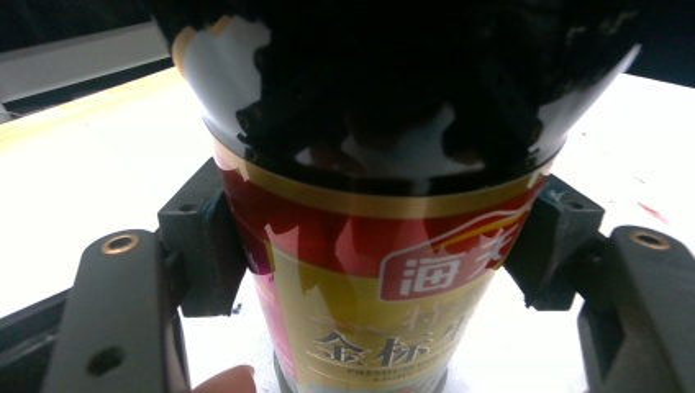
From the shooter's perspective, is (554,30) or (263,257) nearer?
(554,30)

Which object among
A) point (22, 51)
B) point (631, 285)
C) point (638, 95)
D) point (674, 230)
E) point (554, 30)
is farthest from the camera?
point (22, 51)

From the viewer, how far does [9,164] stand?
253mm

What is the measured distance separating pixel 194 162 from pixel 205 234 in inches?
7.97

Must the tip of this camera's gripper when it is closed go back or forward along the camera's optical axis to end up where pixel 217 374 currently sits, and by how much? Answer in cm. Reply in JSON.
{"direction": "forward", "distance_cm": 4.4}

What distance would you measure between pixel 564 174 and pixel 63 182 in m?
0.35

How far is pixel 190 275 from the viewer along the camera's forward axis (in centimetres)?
7.8

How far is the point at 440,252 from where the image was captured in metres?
0.06

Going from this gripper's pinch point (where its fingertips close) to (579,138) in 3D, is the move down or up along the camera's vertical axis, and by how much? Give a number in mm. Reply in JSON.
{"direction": "up", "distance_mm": 43}

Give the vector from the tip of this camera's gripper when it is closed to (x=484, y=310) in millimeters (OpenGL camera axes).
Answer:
(63, -61, -68)

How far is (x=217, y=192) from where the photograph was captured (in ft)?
0.27

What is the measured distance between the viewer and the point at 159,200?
22.7 cm

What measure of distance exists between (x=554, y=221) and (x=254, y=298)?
5.67 inches

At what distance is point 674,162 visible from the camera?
0.26 m

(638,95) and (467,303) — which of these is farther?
(638,95)

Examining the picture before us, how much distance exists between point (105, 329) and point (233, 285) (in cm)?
3.5

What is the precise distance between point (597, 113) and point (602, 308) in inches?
12.34

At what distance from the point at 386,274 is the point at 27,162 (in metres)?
0.31

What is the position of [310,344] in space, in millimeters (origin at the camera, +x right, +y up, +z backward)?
(-9, -35, -84)

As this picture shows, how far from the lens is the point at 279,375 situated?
0.480ft

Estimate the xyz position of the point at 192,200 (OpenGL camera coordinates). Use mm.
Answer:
(-33, -1, -77)

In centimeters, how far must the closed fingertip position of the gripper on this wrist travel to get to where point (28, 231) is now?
21.8

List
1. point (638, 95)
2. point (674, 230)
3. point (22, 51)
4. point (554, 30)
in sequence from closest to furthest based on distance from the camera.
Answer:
1. point (554, 30)
2. point (674, 230)
3. point (638, 95)
4. point (22, 51)

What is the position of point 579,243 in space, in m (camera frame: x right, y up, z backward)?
(0.051, -0.010, -0.078)

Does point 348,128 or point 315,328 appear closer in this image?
point 348,128

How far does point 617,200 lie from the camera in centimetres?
23.1

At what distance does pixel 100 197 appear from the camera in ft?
0.75
